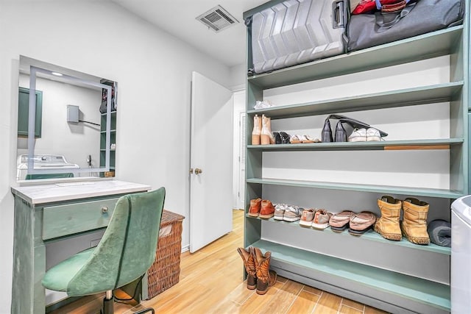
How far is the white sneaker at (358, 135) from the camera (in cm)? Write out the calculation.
Edges: (347, 137), (366, 137)
True size across the view ≈ 13.1 cm
Apparent size = 366 - 347 = 19 px
Focal length ≈ 230 px
Distance from the camera = focal length × true size / apparent size = 230 × 13.1 / 19 = 158.6 cm
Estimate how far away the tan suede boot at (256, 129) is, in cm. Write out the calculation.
Edges: (257, 114), (255, 145)
True size across the view ≈ 26.9 cm
Apparent size = √((257 - 255)² + (145 - 114)²) = 31 px
Distance from the camera = focal length × true size / apparent size = 230 × 26.9 / 31 = 199.6 cm
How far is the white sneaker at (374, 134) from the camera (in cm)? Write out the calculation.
Edges: (366, 134), (380, 134)
True size across the view ≈ 9.8 cm
Apparent size = 380 - 366 = 14 px
Distance from the camera = focal length × true size / apparent size = 230 × 9.8 / 14 = 161.0 cm
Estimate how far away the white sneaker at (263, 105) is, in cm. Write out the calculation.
Edges: (253, 107), (273, 104)
True size across the view ≈ 17.9 cm
Apparent size = √((273 - 253)² + (107 - 104)²) = 20 px
Distance from the camera = focal length × true size / apparent size = 230 × 17.9 / 20 = 205.8 cm
